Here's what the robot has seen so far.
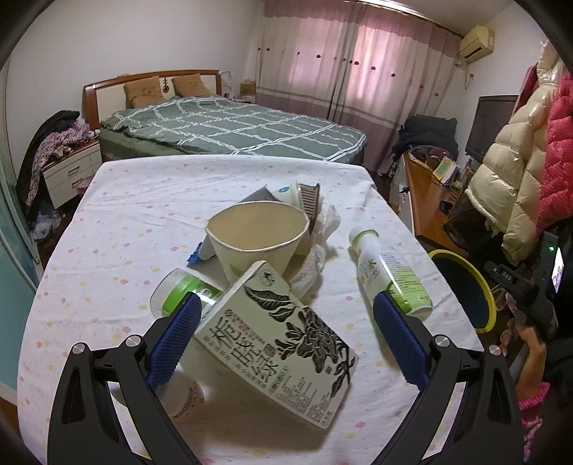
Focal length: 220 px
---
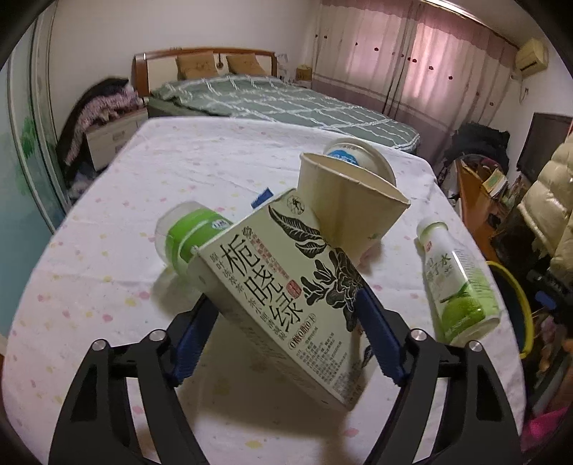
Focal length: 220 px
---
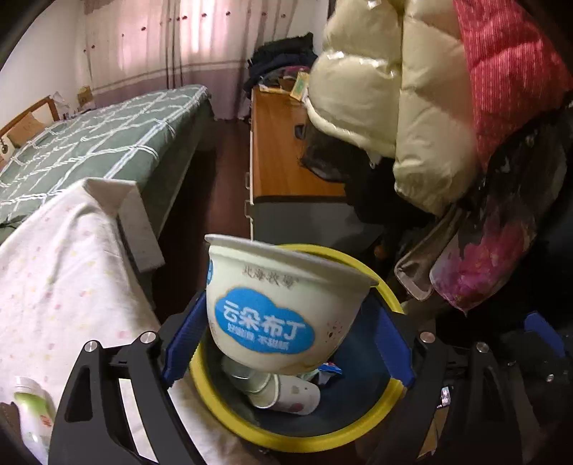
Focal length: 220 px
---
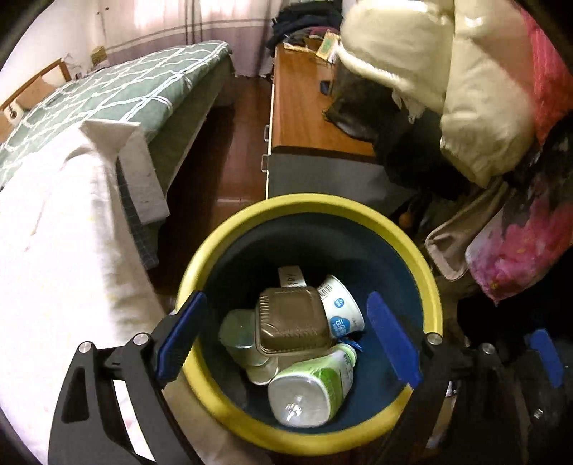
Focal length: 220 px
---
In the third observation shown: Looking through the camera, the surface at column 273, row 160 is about 0.659 metres away.
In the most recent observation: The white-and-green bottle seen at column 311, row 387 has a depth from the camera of 0.128 metres.
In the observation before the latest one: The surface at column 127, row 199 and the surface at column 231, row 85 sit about 2.419 metres from each other.
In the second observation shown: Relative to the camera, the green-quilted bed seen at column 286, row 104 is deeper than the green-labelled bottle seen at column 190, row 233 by 1.300 metres.
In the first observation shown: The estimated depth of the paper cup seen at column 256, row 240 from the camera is 0.179 metres.
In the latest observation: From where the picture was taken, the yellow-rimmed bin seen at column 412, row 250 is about 0.194 metres away.
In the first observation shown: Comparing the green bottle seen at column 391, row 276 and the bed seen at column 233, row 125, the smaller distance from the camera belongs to the green bottle.
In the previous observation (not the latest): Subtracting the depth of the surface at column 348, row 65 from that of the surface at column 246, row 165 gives 1.611 metres.
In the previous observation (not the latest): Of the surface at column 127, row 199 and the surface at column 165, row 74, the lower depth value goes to the surface at column 127, row 199.
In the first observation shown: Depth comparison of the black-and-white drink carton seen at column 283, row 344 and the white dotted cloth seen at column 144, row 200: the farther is the white dotted cloth.
